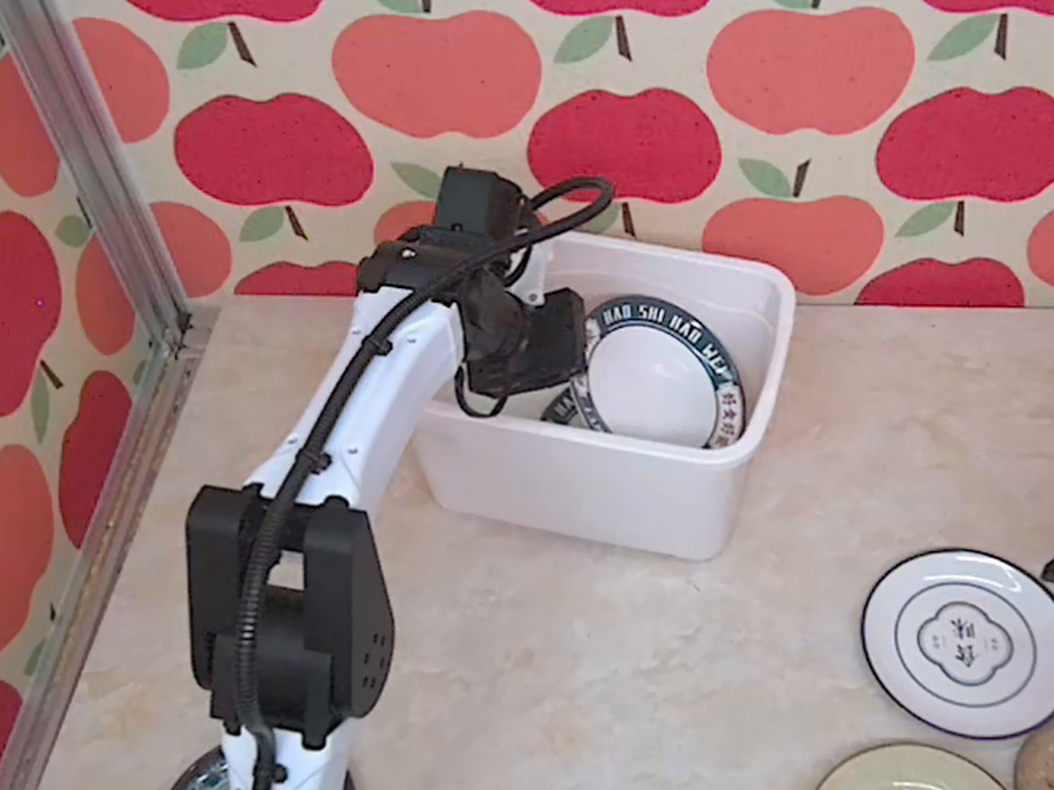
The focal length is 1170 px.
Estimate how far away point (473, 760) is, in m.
0.927
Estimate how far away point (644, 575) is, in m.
1.033
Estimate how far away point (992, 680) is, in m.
0.962
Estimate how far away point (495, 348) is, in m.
0.848
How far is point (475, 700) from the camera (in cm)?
95.9
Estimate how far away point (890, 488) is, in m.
1.102
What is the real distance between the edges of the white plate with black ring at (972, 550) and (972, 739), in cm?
17.6
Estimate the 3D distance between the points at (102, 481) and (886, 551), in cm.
76.9
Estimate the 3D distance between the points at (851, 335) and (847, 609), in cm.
33.5
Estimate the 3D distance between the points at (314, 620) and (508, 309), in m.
0.320
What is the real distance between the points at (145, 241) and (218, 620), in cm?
72.0
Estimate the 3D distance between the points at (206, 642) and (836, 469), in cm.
64.6
